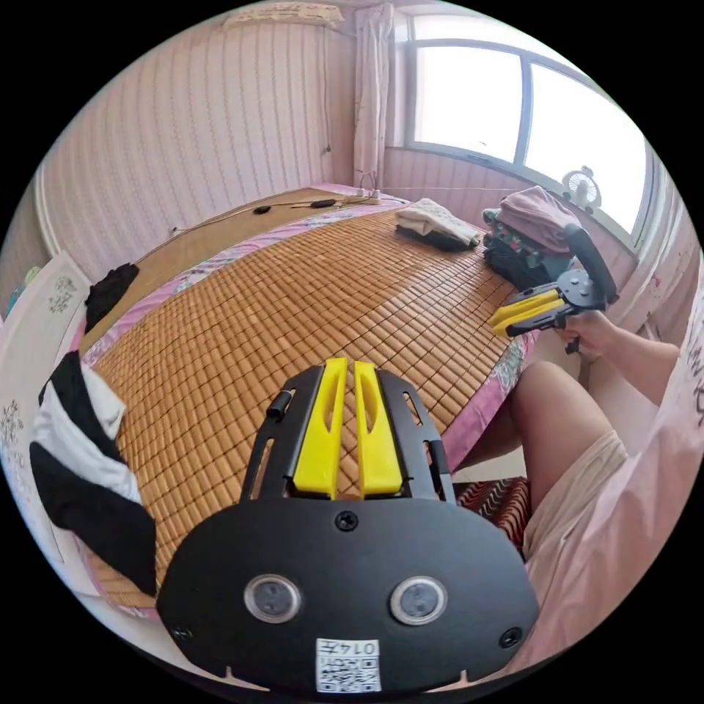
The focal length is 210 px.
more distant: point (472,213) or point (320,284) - Point (472,213).
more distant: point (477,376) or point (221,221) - Point (221,221).
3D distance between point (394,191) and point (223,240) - 1.58 m.
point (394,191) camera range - 1.52 m.
